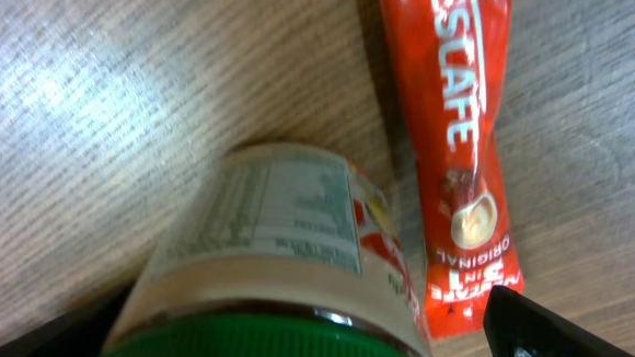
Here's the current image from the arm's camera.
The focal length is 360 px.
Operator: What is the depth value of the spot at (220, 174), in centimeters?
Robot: 9.8 cm.
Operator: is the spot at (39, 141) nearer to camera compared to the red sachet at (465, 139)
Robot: No.
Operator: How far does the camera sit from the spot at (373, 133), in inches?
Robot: 4.2 in.
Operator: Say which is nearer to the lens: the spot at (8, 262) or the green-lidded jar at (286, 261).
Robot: The green-lidded jar at (286, 261).
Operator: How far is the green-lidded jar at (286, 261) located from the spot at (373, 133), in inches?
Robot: 2.2 in.
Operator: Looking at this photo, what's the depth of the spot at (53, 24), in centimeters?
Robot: 9.2 cm.
